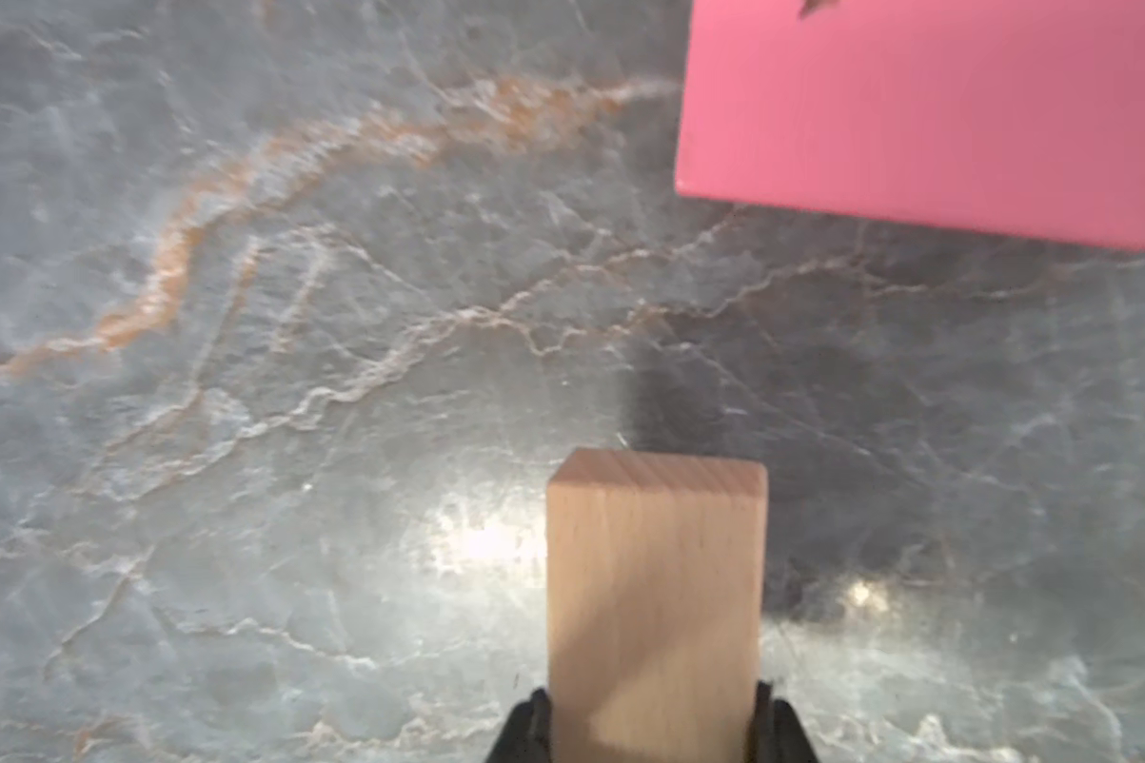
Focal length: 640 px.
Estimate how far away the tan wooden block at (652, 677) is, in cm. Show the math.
True size ~ 2.8 cm
Edge pixels: (549, 671), (755, 683)
Apparent size = sqrt((755 - 549)**2 + (683 - 671)**2) = 206 px
Depth = focal length * true size / apparent size = 640 * 2.8 / 206 = 8.7 cm
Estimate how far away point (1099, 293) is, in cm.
9.4
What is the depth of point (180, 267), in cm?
11.9
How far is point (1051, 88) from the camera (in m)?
0.08
